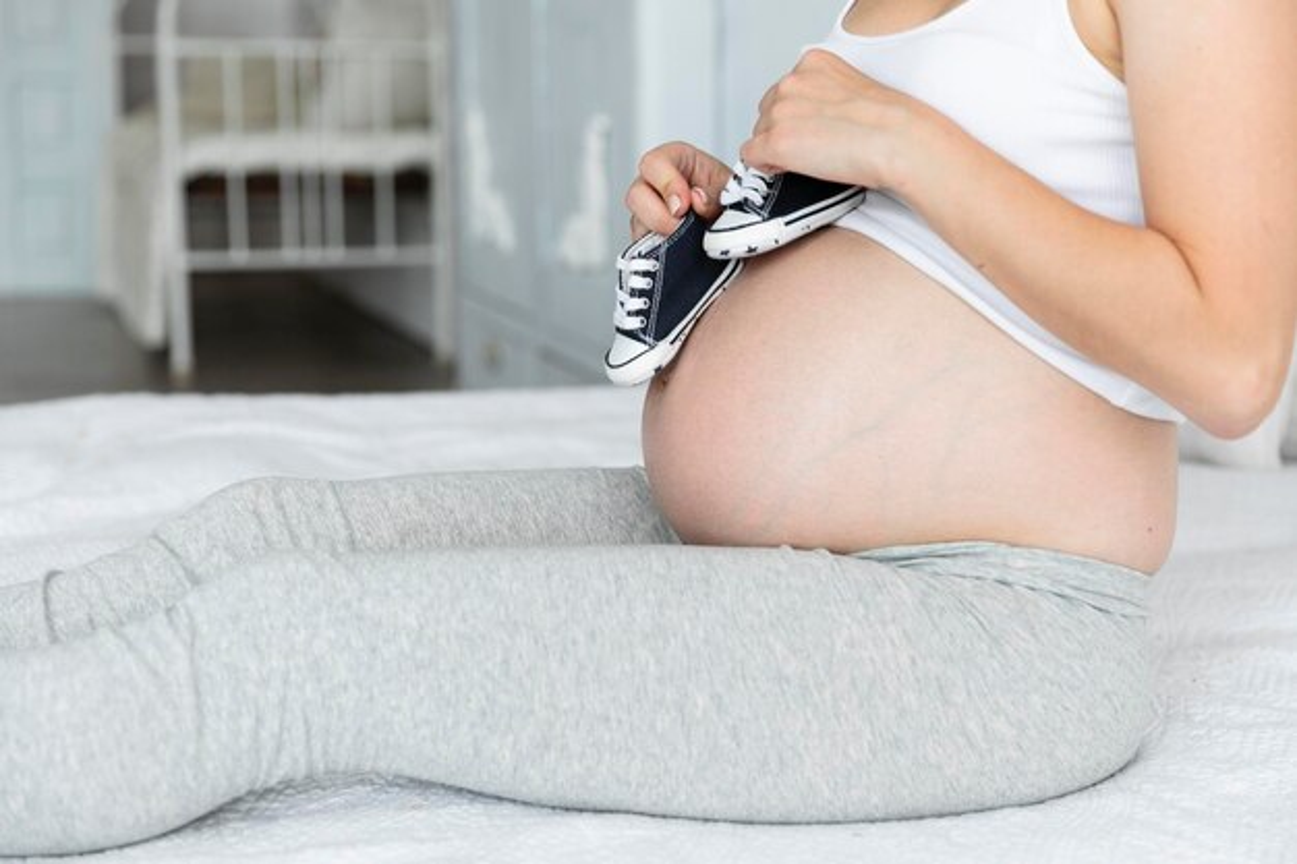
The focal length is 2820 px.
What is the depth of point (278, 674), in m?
1.311
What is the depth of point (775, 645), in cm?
137.4
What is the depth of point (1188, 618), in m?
1.736
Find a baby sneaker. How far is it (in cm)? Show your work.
Position in the image: (661, 299)
Edges: (618, 382), (703, 222)
Span in pixels = √((703 − 618)² + (382 − 222)²) = 181 px
Actual span ≈ 10.0 cm
Distance = focal length × actual span ÷ span in pixels = 2820 × 10.0 ÷ 181 = 155.8 cm
